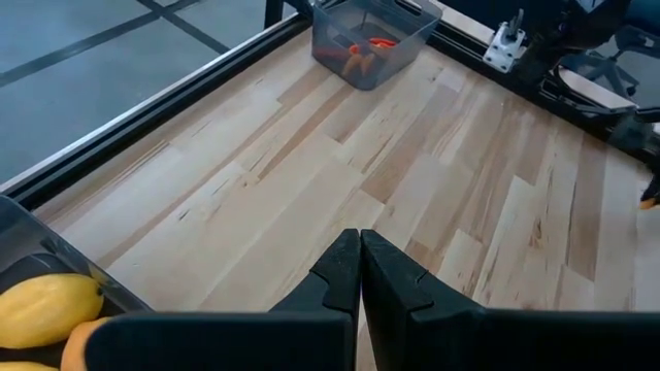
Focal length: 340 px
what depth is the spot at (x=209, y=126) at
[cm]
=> about 41.5 centimeters
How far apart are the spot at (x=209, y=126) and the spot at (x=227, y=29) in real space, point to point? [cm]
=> about 182.5 centimeters
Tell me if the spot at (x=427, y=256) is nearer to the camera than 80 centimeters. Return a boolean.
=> true
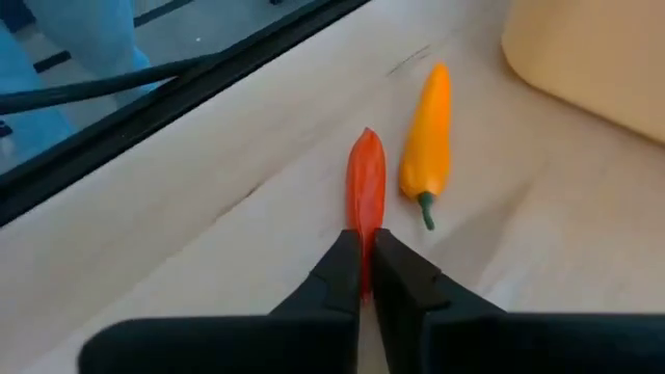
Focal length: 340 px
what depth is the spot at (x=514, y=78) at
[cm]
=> about 14.0 centimeters
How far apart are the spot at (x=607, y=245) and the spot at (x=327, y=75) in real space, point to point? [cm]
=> about 11.5 centimeters
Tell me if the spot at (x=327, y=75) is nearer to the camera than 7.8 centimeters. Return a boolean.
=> false
